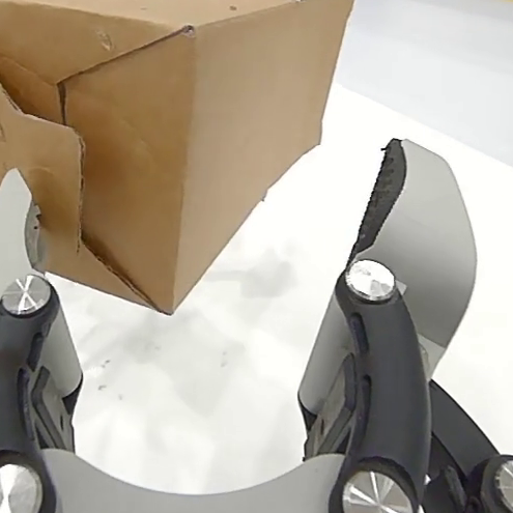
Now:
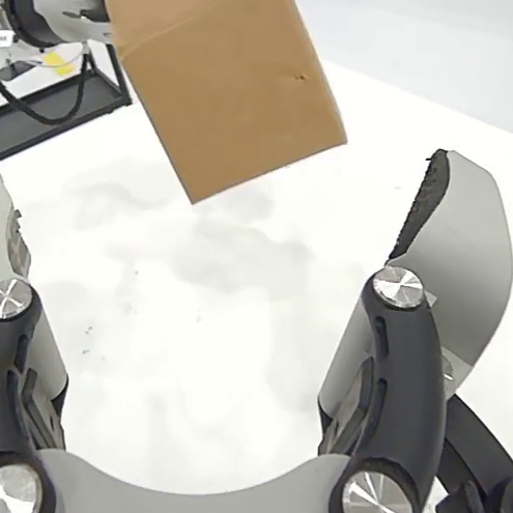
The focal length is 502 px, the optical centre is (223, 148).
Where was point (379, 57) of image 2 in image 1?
[402, 91]
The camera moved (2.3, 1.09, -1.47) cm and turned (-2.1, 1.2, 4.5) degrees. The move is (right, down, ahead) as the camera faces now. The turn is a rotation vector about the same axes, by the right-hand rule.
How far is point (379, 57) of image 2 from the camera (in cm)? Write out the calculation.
In image 1: (402, 91)
Lens distortion: small
With the camera's turn undone = (402, 91) rotated by (2.1, -1.2, -4.5) degrees = (385, 59)
Disparity in x = 385 - 379 = 6 px, too small to triangulate
Depth by eye ≈ 190.3 cm
